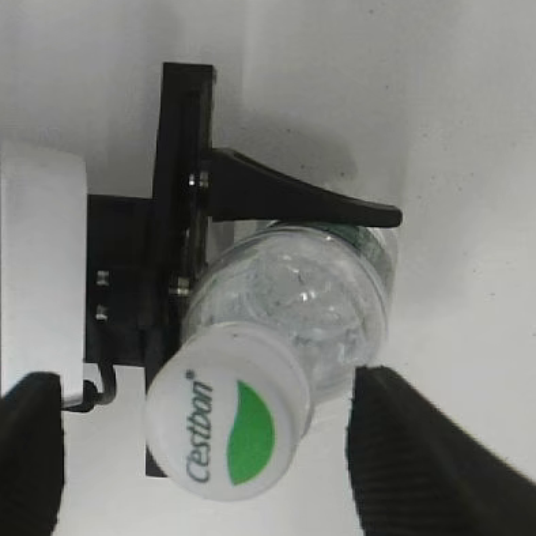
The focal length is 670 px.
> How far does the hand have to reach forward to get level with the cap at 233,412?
Estimated 16mm.
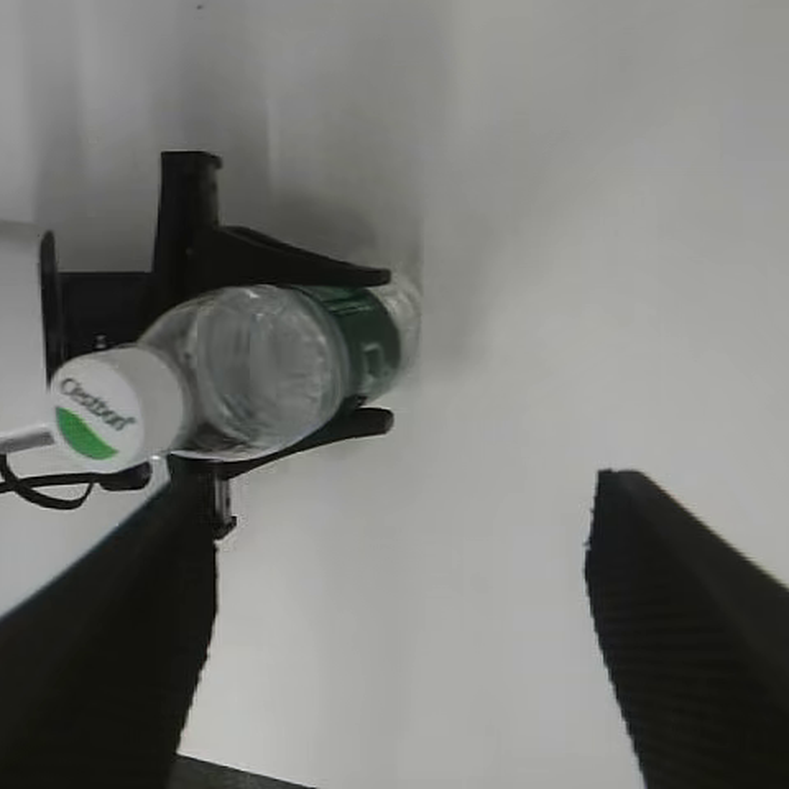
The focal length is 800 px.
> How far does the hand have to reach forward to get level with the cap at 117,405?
Estimated 101mm.
